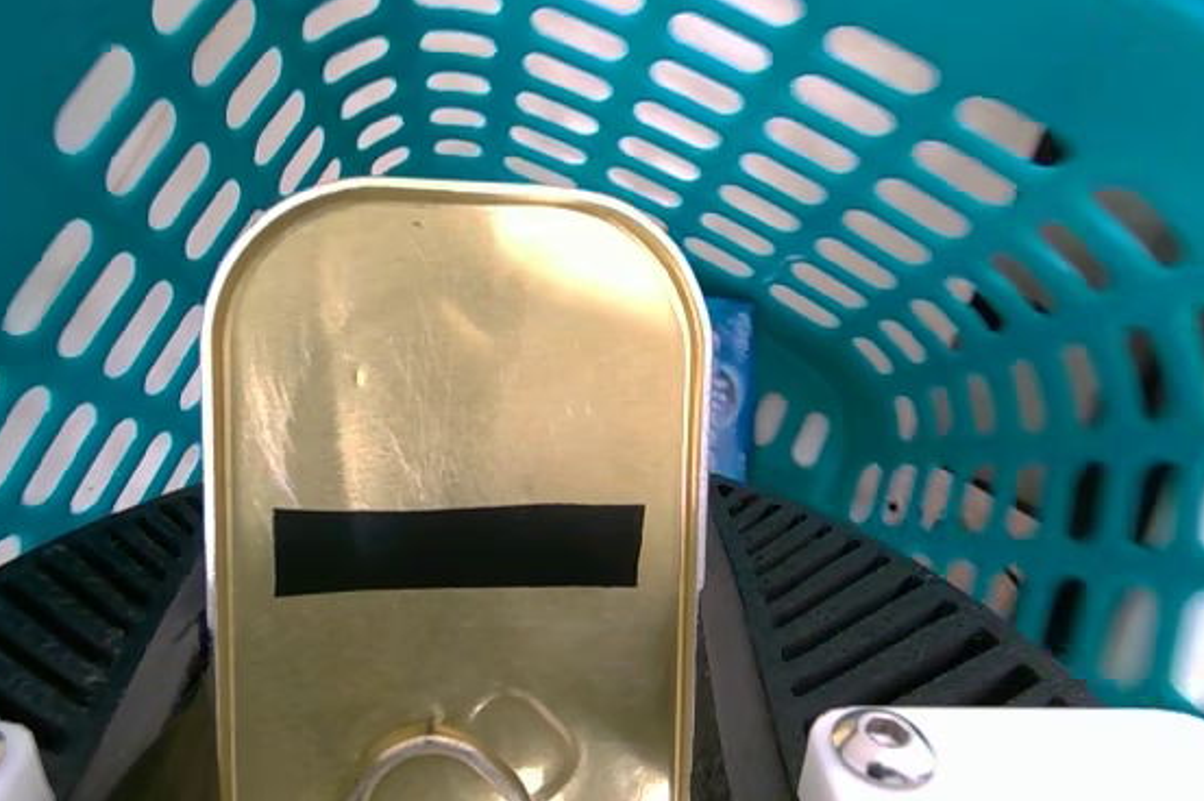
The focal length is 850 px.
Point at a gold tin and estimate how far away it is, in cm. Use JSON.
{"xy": [458, 371], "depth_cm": 9.9}
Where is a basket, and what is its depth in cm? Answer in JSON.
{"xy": [928, 136], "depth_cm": 20.3}
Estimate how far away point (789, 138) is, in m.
0.23
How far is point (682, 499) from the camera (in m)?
0.10
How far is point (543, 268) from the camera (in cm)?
10.0
